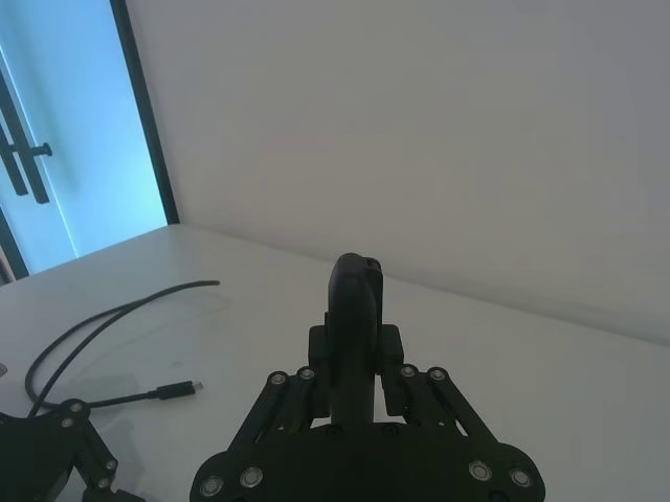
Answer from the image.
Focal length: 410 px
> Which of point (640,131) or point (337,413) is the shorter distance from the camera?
Going with point (337,413).
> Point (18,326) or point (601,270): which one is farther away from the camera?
Point (18,326) lies farther out.
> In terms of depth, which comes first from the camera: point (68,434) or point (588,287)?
Closer: point (68,434)
